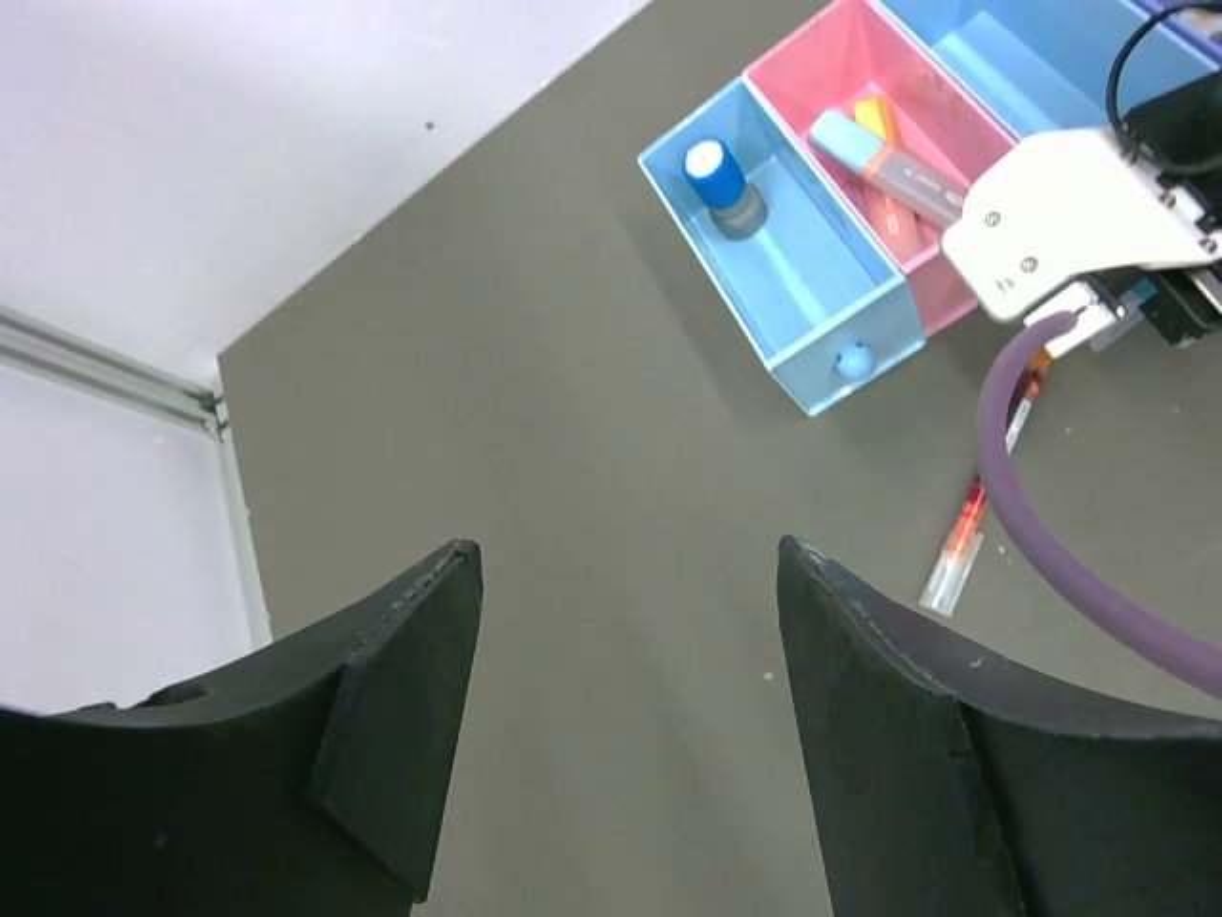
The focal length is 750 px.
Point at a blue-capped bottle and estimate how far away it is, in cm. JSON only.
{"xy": [736, 201], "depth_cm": 43.8}
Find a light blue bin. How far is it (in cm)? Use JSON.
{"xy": [812, 291], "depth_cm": 43.6}
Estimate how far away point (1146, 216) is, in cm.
24.4
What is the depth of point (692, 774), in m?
0.392
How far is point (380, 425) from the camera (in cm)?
56.5
